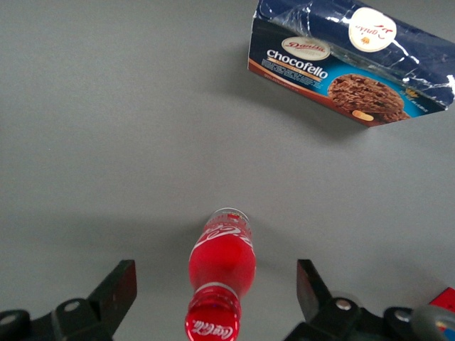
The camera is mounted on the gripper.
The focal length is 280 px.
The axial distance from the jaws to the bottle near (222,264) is 3 centimetres.
